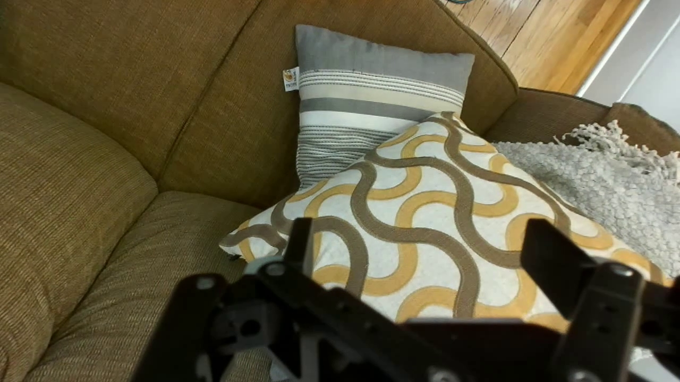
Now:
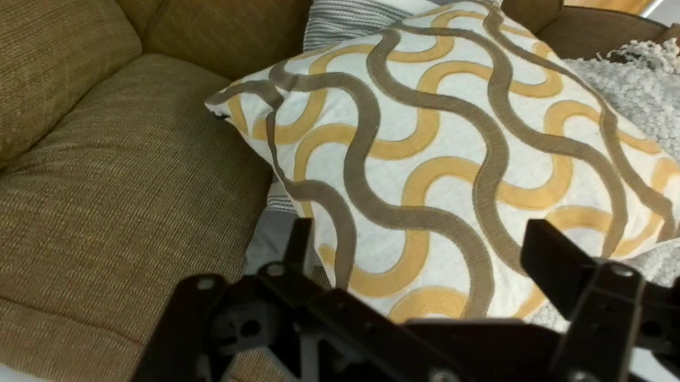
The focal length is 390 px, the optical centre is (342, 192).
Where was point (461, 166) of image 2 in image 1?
[441, 294]
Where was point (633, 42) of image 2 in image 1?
[582, 126]
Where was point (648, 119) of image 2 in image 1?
[604, 201]
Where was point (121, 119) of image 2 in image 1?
[149, 268]
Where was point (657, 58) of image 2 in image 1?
[604, 141]
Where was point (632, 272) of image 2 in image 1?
on the gripper
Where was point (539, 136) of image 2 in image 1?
[503, 253]
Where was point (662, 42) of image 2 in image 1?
[606, 124]
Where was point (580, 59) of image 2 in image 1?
[540, 143]
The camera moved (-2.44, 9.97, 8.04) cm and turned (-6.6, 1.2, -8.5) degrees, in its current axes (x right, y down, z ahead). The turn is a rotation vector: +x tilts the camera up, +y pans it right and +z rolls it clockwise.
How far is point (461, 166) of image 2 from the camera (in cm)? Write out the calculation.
Match in image 1: (441, 294)
Lens distortion: small
Corrected for the turn = (441, 294) rotated by (6.6, -1.2, 8.5) degrees = (418, 259)
Shift in y = 259 - 166 = 93 px
Pixels from centre = 259 - 192 = 67 px
Depth = (focal length * move down - pixels from centre * move ahead) / shift = (390 * 9.97 - 67 * 8.04) / 93 = (3888.3 - 538.68) / 93 = 3349.62 / 93 = 36.0 cm
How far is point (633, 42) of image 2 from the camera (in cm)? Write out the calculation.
Match in image 1: (582, 126)
Lens distortion: small
Corrected for the turn = (582, 126) rotated by (6.6, -1.2, 8.5) degrees = (586, 116)
Shift in y = 116 - 42 = 74 px
Pixels from centre = 116 - 192 = -76 px
Depth = (focal length * move down - pixels from centre * move ahead) / shift = (390 * 9.97 - (-76) * 8.04) / 74 = (3888.3 - (-611.04)) / 74 = 4499.34 / 74 = 60.8 cm
